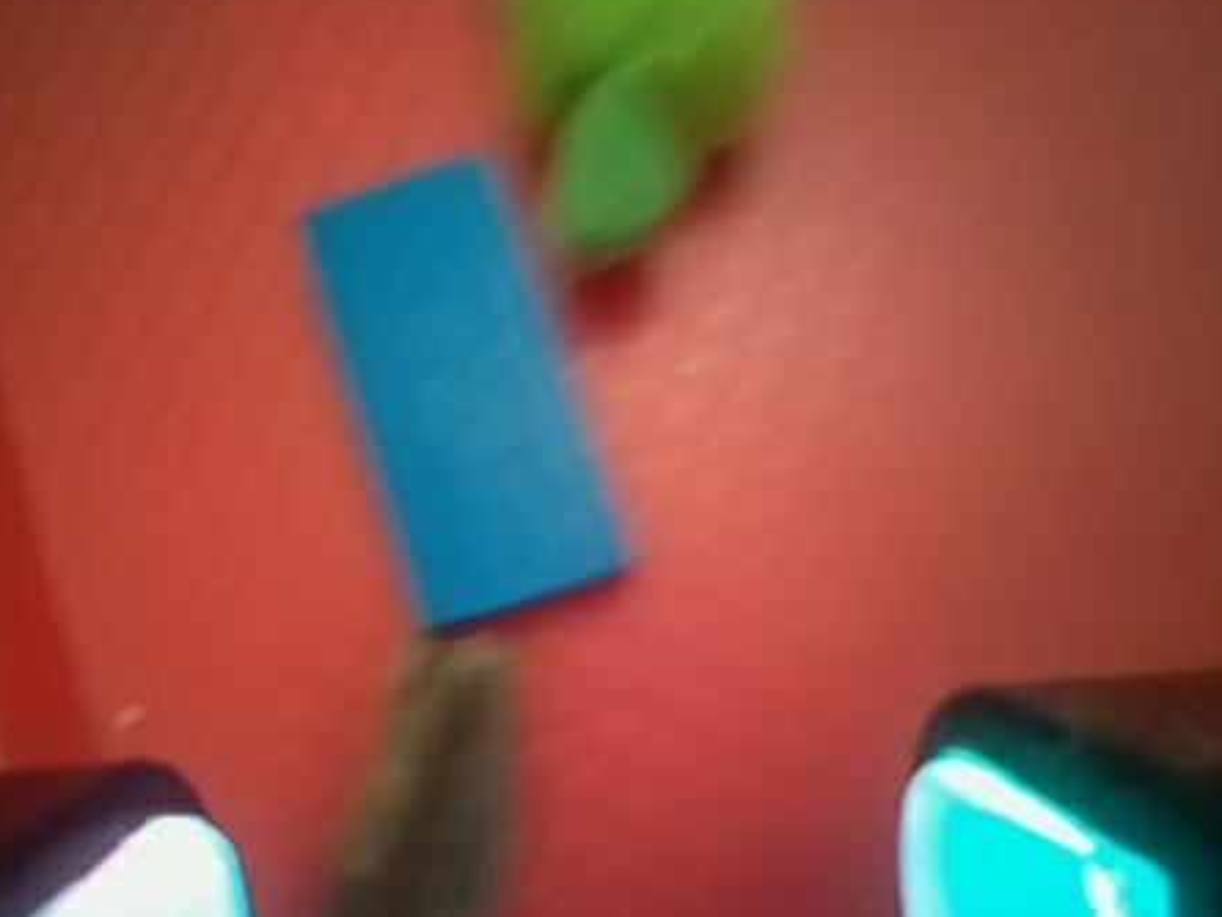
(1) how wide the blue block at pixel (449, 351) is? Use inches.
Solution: 1.1
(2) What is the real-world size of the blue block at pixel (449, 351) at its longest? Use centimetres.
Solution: 6.1
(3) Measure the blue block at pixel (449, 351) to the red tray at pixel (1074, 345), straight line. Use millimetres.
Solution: 93
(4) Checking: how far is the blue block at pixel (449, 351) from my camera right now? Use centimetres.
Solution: 12.3
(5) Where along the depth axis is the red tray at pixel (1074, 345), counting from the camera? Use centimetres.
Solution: 13.4
